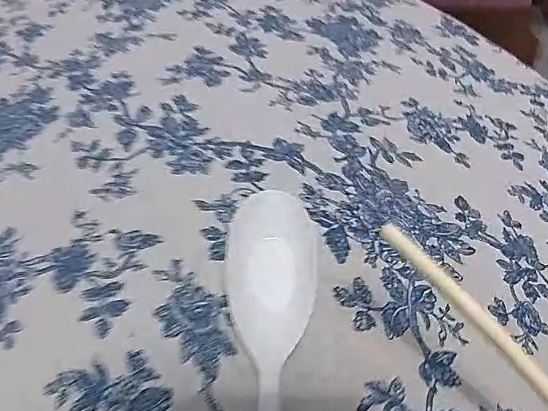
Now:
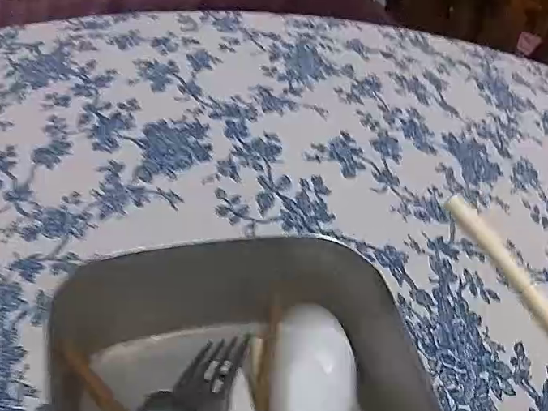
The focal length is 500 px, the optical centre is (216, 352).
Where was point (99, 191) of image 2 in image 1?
out of view
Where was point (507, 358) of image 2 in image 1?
out of view
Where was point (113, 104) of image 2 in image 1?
out of view
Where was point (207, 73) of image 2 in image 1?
out of view
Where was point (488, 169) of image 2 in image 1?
[35, 123]
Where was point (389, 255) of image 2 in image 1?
out of view
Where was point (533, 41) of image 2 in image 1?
out of view
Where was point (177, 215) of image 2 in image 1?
out of view
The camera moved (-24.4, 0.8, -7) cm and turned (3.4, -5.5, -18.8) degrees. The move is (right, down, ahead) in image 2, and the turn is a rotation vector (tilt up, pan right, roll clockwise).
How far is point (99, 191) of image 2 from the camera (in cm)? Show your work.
In image 1: out of view, so can't triangulate
Depth: about 27.3 cm
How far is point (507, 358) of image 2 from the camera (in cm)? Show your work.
In image 1: out of view, so can't triangulate
Depth: about 23.2 cm
